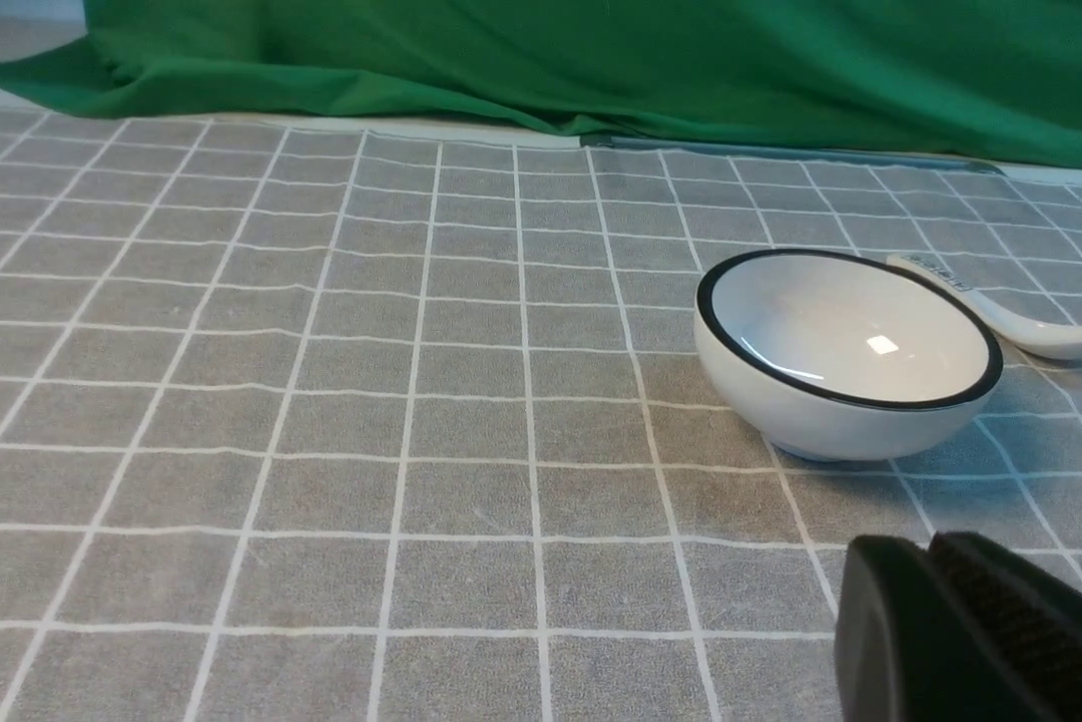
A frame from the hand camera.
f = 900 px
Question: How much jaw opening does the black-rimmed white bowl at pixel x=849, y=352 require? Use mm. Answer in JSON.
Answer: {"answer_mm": 111}

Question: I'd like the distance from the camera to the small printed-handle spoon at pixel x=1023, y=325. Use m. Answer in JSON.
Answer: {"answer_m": 0.438}

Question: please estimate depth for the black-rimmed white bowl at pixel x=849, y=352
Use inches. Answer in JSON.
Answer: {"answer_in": 14.7}

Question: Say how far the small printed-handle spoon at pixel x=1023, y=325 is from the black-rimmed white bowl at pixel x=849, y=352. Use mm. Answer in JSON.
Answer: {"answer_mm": 123}

